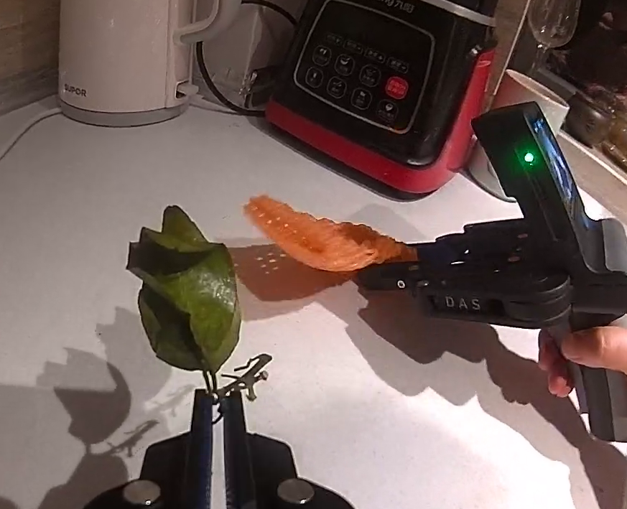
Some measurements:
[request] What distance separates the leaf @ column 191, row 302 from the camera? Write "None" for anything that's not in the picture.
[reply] 125 mm.
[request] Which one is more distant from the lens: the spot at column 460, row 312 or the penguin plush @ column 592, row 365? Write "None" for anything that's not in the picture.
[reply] None
